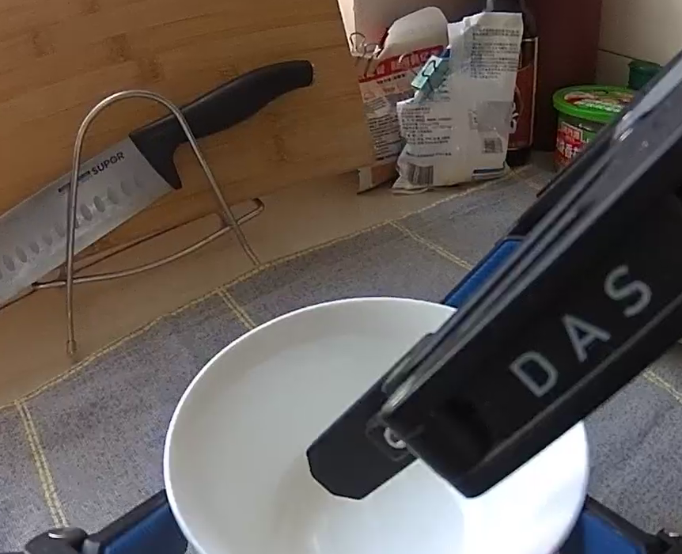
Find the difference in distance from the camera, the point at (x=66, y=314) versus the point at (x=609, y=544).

289 mm.

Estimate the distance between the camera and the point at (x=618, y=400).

284 mm.

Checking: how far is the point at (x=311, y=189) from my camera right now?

522 mm.

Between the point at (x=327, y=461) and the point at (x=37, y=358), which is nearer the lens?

The point at (x=327, y=461).

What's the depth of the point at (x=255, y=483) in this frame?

160 mm.

